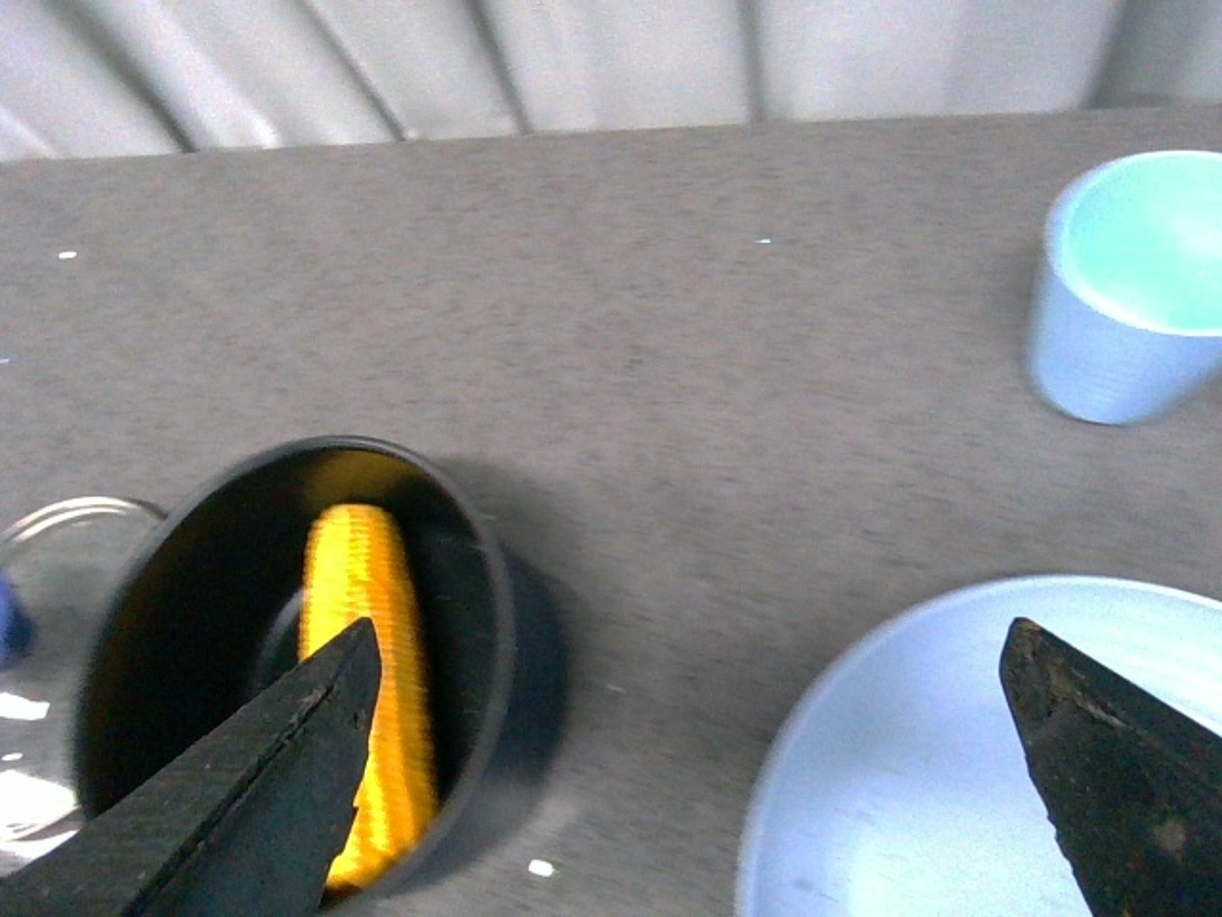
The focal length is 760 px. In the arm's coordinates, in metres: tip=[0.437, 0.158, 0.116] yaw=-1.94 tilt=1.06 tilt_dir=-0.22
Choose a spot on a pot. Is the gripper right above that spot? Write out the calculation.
Pot: pixel (510, 660)
Going straight down, the gripper lands at: (774, 796)
Error right in the picture ~ -0.075 m
Error up in the picture ~ 0.035 m
Picture right, in the arm's axes = (cos(yaw), sin(yaw)) = (cos(-1.94), sin(-1.94)) = (-0.361, -0.933)
Picture up, in the arm's axes = (-sin(yaw), cos(yaw)) = (0.933, -0.361)
Move = error right * picture right + error up * picture up = -0.075 * (-0.361, -0.933) + 0.035 * (0.933, -0.361) = (0.060, 0.057) m
New position = tip + move = (0.437, 0.158) + (0.060, 0.057) = (0.497, 0.215) m
Distance to move = sqrt(0.060**2 + 0.057**2) = 0.083 m
Lined up (within 0.02 m)? 0.083 >= 0.02, so no
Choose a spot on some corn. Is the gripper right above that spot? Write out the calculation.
Corn: pixel (400, 736)
Going straight down, the gripper lands at: (774, 796)
Error right in the picture ~ -0.137 m
Error up in the picture ~ 0.023 m
Picture right, in the arm's axes = (cos(yaw), sin(yaw)) = (cos(-1.94), sin(-1.94)) = (-0.361, -0.933)
Picture up, in the arm's axes = (-sin(yaw), cos(yaw)) = (0.933, -0.361)
Move = error right * picture right + error up * picture up = -0.137 * (-0.361, -0.933) + 0.023 * (0.933, -0.361) = (0.071, 0.120) m
New position = tip + move = (0.437, 0.158) + (0.071, 0.120) = (0.508, 0.278) m
Distance to move = sqrt(0.071**2 + 0.120**2) = 0.139 m
Lined up (within 0.02 m)? 0.139 >= 0.02, so no
